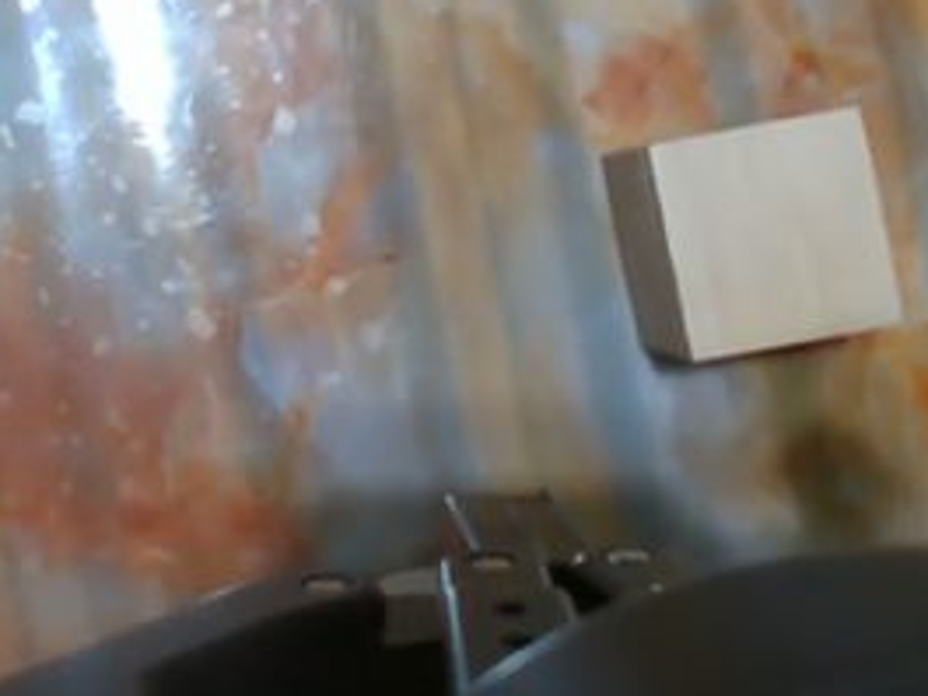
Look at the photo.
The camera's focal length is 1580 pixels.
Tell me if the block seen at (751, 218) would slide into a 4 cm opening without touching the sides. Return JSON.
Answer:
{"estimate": false}
